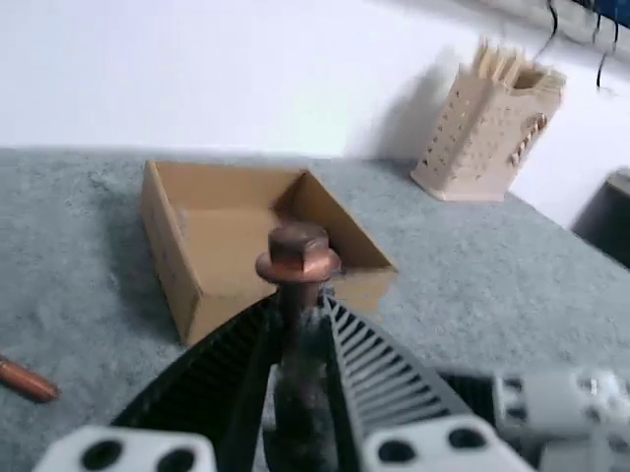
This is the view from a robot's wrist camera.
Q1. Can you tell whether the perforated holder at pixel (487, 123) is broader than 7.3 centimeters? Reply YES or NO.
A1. YES.

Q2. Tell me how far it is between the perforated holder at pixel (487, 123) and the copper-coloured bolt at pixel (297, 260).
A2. ~49.0 centimeters.

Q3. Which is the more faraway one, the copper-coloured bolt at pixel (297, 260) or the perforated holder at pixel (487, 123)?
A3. The perforated holder.

